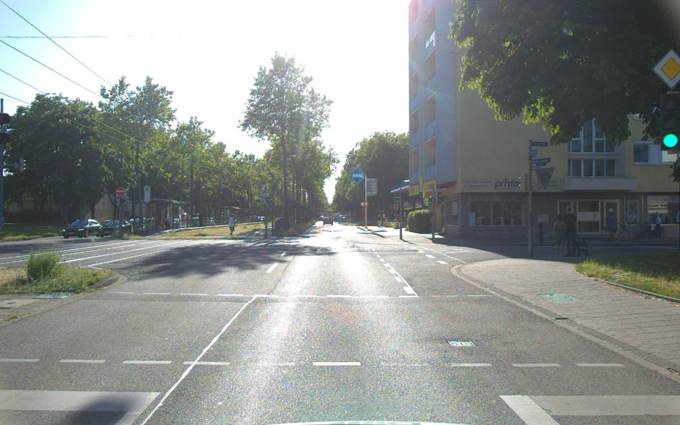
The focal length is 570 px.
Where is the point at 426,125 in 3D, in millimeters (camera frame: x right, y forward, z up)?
(6228, 44092, 6103)

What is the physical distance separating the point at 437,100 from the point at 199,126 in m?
30.9

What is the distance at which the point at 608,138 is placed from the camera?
58.3 feet

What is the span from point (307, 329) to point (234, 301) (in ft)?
8.65

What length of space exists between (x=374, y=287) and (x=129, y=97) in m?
40.0

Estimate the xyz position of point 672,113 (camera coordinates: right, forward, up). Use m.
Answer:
(10.01, 17.52, 2.78)

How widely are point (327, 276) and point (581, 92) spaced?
895 cm

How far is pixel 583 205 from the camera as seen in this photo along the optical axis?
140 ft

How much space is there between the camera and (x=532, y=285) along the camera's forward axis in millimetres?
11945

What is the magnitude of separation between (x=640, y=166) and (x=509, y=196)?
30.3 feet

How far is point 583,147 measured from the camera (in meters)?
41.0

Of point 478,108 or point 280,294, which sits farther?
point 478,108

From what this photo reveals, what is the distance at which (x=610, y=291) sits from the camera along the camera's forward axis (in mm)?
10653

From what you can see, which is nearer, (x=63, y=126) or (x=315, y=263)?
(x=315, y=263)

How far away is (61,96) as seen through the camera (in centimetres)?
7807

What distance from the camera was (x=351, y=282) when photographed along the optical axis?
1326 centimetres

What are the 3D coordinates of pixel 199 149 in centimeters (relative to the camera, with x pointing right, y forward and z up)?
(-1541, 6046, 596)

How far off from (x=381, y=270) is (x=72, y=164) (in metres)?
60.1

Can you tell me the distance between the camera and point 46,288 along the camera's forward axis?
11118mm

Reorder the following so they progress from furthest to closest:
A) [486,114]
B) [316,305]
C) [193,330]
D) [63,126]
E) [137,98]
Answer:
[63,126] → [137,98] → [486,114] → [316,305] → [193,330]

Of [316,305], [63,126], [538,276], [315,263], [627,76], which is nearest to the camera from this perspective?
[316,305]

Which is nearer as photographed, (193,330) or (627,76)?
(193,330)

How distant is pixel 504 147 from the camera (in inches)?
1548
